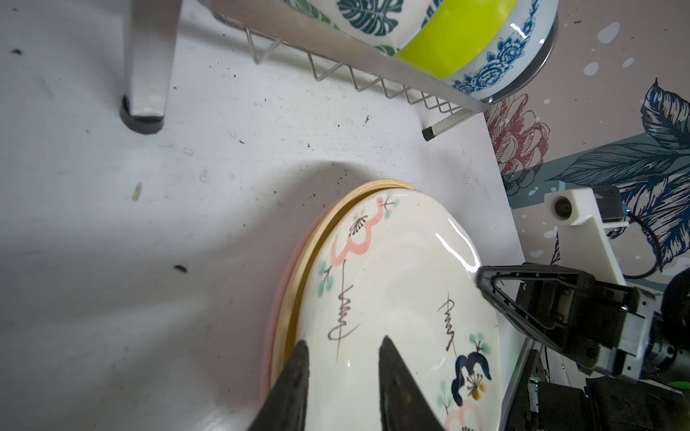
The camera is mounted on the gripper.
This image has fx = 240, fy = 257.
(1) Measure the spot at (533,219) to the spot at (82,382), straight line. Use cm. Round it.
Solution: 78
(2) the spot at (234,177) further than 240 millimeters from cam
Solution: Nope
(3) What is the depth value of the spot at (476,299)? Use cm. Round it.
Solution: 21
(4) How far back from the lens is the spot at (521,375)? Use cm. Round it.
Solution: 38
